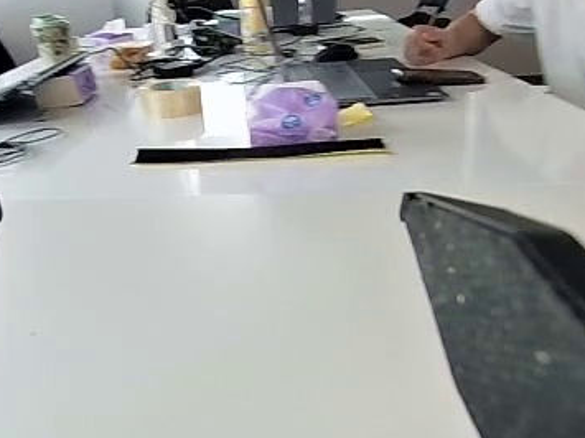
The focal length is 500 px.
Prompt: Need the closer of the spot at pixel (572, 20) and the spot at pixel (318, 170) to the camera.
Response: spot at pixel (318, 170)

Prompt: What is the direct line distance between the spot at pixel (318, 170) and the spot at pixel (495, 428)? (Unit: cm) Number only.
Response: 50.5

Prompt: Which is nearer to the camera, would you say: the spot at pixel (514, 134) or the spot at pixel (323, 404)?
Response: spot at pixel (323, 404)

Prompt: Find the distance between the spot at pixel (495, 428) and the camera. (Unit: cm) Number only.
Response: 7.7

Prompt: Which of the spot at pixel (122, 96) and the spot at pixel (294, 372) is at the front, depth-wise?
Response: spot at pixel (294, 372)

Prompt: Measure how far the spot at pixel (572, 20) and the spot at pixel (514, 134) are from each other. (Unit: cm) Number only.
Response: 34.9

